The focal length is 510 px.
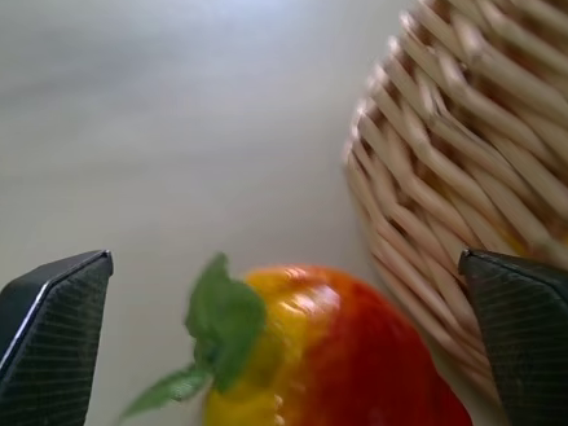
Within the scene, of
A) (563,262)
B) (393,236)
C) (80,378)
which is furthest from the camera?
(393,236)

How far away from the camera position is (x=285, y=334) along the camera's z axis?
0.347 ft

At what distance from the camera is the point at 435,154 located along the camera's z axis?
0.452 feet

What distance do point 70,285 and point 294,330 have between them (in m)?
0.048

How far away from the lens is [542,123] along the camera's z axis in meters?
0.112

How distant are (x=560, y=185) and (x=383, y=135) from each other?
63mm

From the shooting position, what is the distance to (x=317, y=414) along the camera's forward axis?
10.2 centimetres

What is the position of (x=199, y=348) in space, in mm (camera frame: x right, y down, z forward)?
(-20, 32, 116)

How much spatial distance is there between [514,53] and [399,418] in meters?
0.082

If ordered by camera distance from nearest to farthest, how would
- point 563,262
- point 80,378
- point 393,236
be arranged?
point 80,378 < point 563,262 < point 393,236

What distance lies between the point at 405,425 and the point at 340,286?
0.106ft

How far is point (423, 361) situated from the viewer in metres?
0.120

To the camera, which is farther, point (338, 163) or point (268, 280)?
point (338, 163)

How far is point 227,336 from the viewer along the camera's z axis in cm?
11.1

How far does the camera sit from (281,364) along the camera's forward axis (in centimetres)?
10.4

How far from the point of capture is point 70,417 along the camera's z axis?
7.3 cm

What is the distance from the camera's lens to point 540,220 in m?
0.116

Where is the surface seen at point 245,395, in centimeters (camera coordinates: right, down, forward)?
(-0.8, 3.9, 10.6)

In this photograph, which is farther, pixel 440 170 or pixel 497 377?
pixel 440 170

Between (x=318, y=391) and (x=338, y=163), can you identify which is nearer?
(x=318, y=391)

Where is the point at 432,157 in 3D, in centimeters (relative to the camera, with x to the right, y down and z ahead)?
(3.9, -1.4, 13.8)

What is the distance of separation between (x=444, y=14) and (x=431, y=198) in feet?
0.159

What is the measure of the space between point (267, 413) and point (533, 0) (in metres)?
0.101
